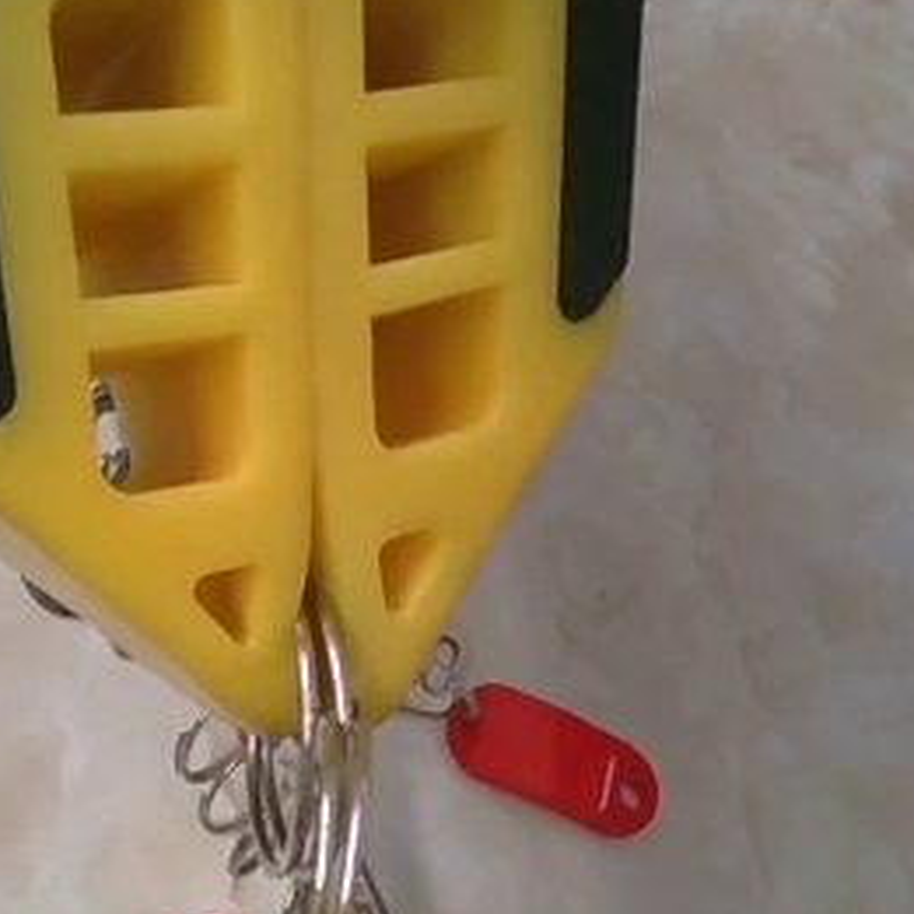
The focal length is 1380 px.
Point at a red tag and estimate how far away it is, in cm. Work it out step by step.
Location: (520, 744)
Endpoints: (449, 714), (658, 804)
Apparent span = sqrt((658 - 449)^2 + (804 - 714)^2) = 228 px
Real span ≈ 4.9 cm
Depth = focal length * real span / apparent span = 1380 * 4.9 / 228 = 29.7 cm
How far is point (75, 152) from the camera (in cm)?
7.8
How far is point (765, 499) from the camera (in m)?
0.347
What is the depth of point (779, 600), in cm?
33.2
